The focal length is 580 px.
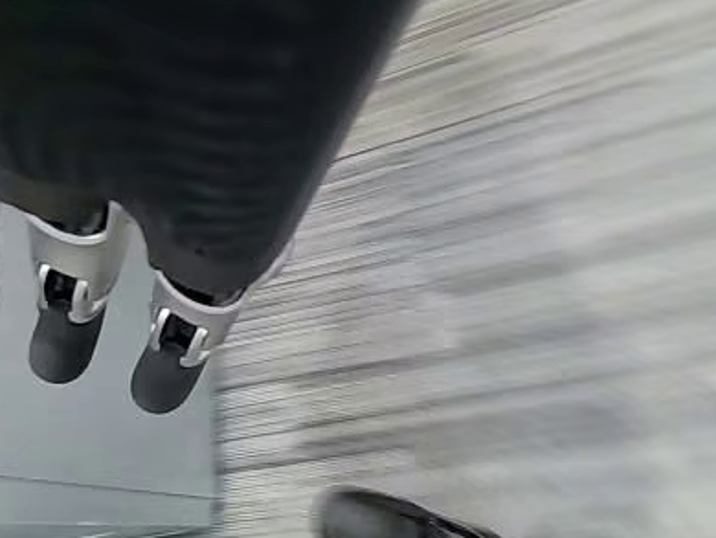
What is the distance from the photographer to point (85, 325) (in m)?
0.157

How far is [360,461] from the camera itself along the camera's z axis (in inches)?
22.97

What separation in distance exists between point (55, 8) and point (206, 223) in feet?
0.103

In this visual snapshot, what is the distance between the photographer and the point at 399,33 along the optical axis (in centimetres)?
5.6

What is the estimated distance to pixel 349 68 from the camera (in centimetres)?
5.2

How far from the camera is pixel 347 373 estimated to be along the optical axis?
626 millimetres

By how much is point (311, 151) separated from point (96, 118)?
0.069 feet

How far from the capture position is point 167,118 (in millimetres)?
52

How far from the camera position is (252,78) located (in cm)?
4.9

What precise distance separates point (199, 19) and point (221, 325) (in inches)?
3.98

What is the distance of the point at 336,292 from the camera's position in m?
0.667

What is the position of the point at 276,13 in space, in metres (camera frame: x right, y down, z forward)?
(-0.006, -0.019, 0.043)

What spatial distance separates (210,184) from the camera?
0.062m

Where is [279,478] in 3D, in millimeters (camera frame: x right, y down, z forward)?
(-82, 219, 594)

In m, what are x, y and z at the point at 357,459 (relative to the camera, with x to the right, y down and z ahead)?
(-0.002, 0.194, 0.585)

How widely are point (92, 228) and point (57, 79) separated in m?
0.059
